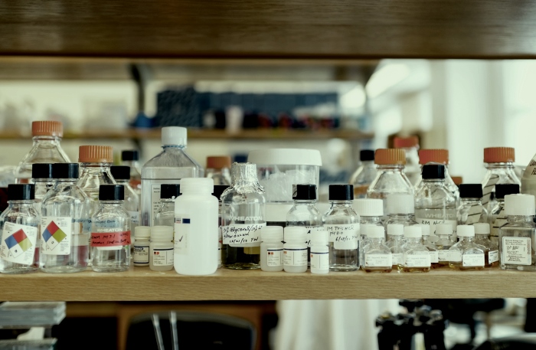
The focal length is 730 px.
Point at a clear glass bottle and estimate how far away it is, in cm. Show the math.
Location: (65, 224)
Edges: (63, 273), (67, 163)
Apparent size = √((67 - 63)² + (273 - 163)²) = 110 px
Real size ≈ 13.9 cm
Depth = focal length × real size / apparent size = 730 × 13.9 / 110 = 92.2 cm
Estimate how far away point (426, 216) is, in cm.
100.9
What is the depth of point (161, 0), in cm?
93.5
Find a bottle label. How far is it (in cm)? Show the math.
Location: (242, 234)
Edges: (222, 235), (259, 233)
Apparent size = √((259 - 222)² + (235 - 233)²) = 37 px
Real size ≈ 4.9 cm
Depth = focal length × real size / apparent size = 730 × 4.9 / 37 = 96.7 cm
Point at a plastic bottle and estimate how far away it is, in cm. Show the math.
Location: (166, 170)
Edges: (142, 224), (185, 128)
Apparent size = √((185 - 142)² + (224 - 128)²) = 105 px
Real size ≈ 15.1 cm
Depth = focal length × real size / apparent size = 730 × 15.1 / 105 = 105.0 cm
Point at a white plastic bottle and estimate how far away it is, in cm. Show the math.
Location: (196, 228)
Edges: (194, 274), (197, 178)
Apparent size = √((197 - 194)² + (274 - 178)²) = 96 px
Real size ≈ 12.0 cm
Depth = focal length × real size / apparent size = 730 × 12.0 / 96 = 91.2 cm
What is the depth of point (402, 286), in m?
0.897
